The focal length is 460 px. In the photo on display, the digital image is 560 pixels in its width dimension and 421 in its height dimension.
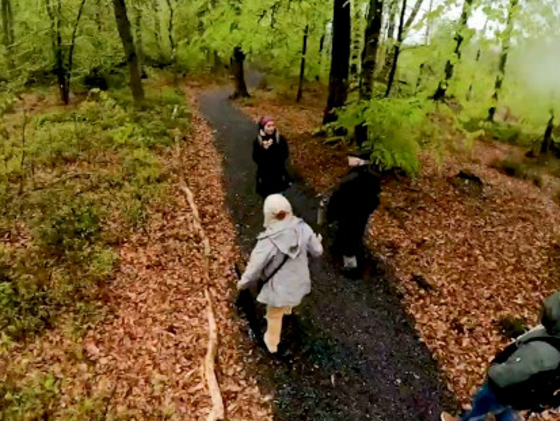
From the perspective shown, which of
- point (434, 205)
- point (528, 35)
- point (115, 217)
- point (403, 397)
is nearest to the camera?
point (403, 397)

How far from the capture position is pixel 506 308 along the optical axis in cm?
767

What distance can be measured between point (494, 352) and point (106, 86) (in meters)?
16.5

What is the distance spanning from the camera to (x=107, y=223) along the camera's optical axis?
852 cm

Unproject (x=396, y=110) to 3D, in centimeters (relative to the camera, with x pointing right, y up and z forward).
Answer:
(211, 184, 857)

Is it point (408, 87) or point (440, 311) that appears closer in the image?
point (440, 311)

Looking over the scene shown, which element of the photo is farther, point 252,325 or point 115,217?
point 115,217

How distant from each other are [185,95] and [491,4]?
589 inches

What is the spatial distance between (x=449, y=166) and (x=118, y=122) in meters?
9.39

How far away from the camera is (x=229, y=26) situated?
10715 millimetres

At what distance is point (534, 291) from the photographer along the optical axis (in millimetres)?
8254

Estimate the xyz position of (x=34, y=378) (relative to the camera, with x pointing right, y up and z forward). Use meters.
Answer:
(-2.91, -1.97, 5.43)

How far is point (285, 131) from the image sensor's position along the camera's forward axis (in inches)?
557

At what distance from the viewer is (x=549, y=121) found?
54.2 feet

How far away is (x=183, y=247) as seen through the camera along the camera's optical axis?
8.23 meters

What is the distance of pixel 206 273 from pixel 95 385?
8.17 feet

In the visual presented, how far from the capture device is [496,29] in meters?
6.96

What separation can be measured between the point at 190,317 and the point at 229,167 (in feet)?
19.0

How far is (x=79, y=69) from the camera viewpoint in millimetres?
16390

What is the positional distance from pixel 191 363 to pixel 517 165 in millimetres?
12407

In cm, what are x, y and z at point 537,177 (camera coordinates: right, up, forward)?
(748, 101, 1409)

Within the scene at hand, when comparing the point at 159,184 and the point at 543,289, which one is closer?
the point at 543,289

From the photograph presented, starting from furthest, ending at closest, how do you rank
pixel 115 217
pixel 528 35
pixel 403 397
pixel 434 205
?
pixel 434 205 > pixel 115 217 > pixel 528 35 > pixel 403 397
